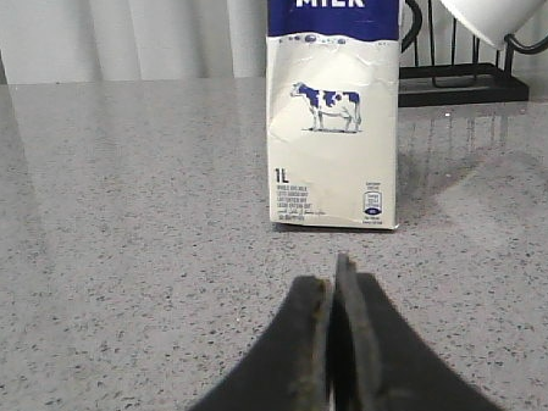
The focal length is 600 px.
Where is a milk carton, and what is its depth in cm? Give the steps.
Location: (332, 71)
Endpoints: (265, 71), (398, 71)
Apparent size = 398 - 265 = 133 px
True size ≈ 7.1 cm
Distance = focal length × true size / apparent size = 600 × 7.1 / 133 = 32.0 cm
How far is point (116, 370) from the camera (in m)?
0.247
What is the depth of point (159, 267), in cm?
32.4
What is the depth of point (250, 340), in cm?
26.1
